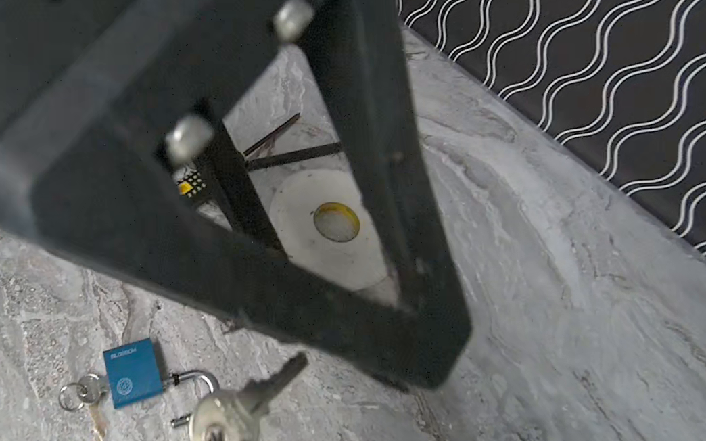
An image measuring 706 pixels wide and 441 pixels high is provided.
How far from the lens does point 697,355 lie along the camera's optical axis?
0.470m

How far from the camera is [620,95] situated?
1.879ft

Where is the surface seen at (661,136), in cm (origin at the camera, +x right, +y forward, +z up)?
(29.3, 56.6, 7.9)

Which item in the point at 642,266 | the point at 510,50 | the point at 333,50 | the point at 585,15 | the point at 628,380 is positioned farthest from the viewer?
the point at 510,50

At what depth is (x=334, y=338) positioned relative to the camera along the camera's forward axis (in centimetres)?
7.5

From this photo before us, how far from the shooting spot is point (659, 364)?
452mm

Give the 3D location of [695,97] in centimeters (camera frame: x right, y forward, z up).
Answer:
(30.5, 53.8, 10.9)

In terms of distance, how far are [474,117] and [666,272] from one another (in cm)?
22.2

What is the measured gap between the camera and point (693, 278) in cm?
52.7

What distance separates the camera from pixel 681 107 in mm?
548

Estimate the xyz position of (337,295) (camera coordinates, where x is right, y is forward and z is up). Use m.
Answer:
(-0.003, 0.075, -0.011)

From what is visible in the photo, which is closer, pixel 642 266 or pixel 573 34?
pixel 642 266

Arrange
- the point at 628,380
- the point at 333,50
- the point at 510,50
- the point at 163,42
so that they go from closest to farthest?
the point at 163,42
the point at 333,50
the point at 628,380
the point at 510,50

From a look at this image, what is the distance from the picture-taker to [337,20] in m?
0.071

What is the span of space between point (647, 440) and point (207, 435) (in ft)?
1.336

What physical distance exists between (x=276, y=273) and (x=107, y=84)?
0.109 ft

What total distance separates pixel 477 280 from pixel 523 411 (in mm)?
103

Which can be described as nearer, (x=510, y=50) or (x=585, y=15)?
(x=585, y=15)

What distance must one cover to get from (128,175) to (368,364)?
5.2 cm

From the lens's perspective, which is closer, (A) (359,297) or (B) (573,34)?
(A) (359,297)

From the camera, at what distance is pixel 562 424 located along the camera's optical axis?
1.278 ft

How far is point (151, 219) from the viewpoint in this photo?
0.049 m

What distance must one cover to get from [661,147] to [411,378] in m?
0.568
